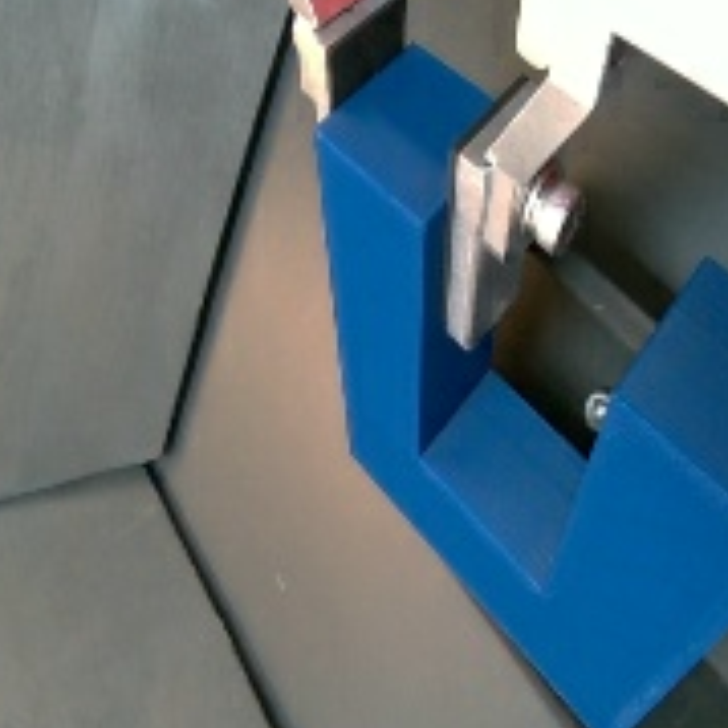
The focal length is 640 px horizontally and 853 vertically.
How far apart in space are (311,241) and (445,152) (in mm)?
173

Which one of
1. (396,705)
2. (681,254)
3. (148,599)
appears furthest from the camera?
(148,599)

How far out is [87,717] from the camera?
329mm

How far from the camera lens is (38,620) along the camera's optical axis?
1.175 feet

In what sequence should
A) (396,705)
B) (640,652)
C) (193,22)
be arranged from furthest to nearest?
(193,22) > (396,705) > (640,652)

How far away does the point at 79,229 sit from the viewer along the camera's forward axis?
329mm

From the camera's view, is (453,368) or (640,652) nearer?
(640,652)

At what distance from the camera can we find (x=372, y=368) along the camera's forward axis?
0.163m

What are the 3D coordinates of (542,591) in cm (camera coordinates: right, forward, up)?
(4.4, 15.4, -4.2)

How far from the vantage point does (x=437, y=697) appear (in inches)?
9.88

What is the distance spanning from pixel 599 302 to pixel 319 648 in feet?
0.650

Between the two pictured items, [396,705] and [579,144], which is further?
[396,705]

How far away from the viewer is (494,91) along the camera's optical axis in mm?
226

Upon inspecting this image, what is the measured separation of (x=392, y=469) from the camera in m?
0.187

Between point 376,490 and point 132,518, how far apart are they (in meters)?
0.180

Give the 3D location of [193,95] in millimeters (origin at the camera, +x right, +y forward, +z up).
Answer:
(-80, 303, 95)

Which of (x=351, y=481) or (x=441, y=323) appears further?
(x=351, y=481)

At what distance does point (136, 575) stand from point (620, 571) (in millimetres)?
305

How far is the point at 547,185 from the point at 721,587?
0.186 ft

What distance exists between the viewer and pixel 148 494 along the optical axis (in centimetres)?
38.1

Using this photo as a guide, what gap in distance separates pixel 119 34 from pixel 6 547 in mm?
238

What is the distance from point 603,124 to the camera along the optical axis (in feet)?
0.656

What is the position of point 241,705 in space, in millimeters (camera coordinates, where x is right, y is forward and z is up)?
(-62, 319, -130)
